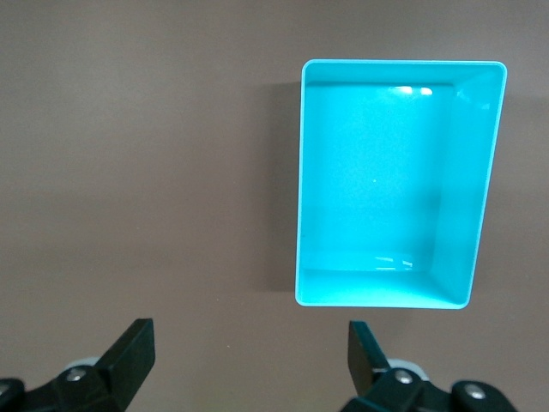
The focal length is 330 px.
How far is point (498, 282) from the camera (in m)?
0.552
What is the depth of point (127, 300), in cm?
58.1
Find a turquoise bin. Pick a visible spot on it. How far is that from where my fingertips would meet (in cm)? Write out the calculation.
Where the fingertips would meet: pixel (254, 328), depth ≈ 16.4 cm
Turquoise bin: pixel (397, 146), depth ≈ 50.6 cm
Ahead = object depth - fingertip depth = 50.6 - 16.4 = 34.2 cm
Right of the fingertips ≈ 19.6 cm
Down from the fingertips ≈ -15.3 cm
Straight-line distance = √(ahead² + right² + down²) = √(34.2² + 19.6² + (-15.3)²) = 42.3 cm
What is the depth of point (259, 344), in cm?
59.4
